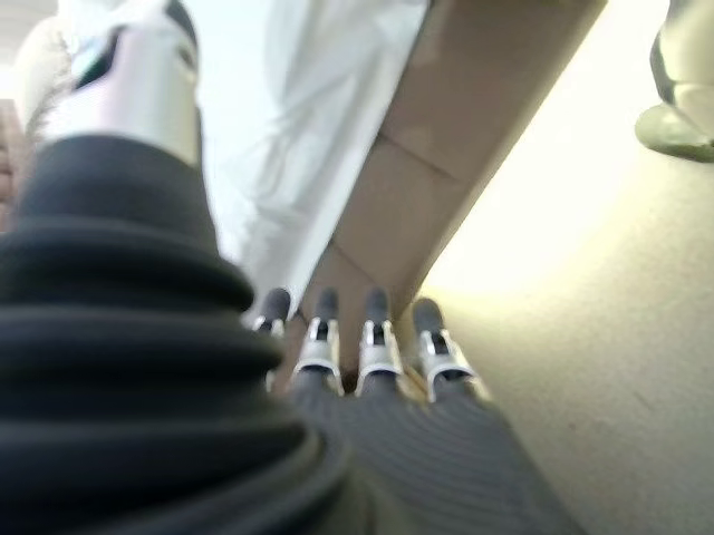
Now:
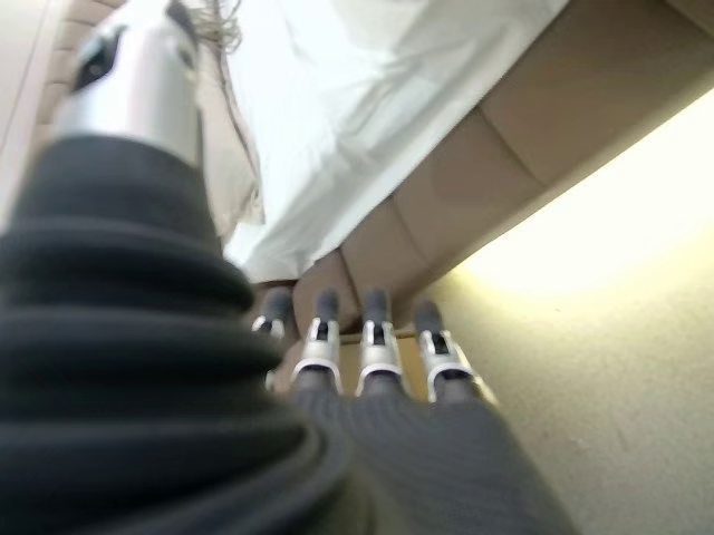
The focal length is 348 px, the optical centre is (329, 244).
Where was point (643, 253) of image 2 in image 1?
[578, 215]
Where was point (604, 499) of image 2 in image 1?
[655, 471]
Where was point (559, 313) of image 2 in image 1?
[531, 297]
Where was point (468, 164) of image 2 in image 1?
[392, 186]
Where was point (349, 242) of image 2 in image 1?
[306, 300]
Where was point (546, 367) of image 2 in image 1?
[542, 355]
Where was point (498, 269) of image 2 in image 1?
[458, 274]
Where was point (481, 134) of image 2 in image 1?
[393, 155]
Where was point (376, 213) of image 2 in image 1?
[323, 261]
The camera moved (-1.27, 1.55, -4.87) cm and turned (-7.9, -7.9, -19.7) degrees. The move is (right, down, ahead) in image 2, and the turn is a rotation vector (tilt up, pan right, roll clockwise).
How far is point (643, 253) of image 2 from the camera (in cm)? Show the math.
Match in image 1: (578, 215)
Lens distortion: too large to triangulate
Depth by eye ≈ 54.7 cm
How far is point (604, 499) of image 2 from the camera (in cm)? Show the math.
Match in image 1: (655, 471)
Lens distortion: too large to triangulate
Depth by eye ≈ 56.2 cm
